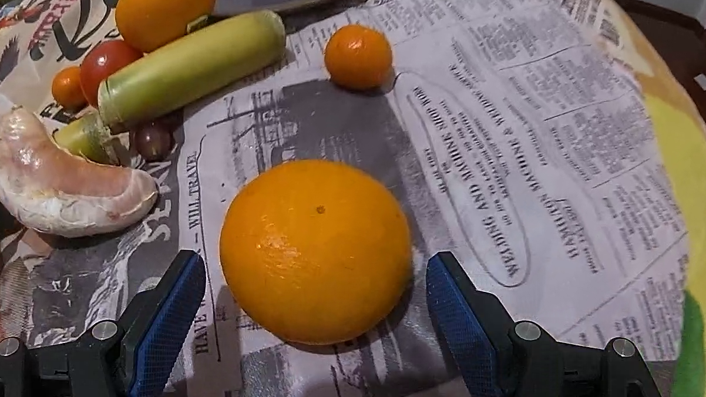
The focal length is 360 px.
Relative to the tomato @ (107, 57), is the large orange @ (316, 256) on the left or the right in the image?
Right
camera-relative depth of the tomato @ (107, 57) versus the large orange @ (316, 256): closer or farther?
Farther
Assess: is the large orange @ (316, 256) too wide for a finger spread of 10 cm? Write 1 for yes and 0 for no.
0
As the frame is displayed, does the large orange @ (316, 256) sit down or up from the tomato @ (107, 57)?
Down
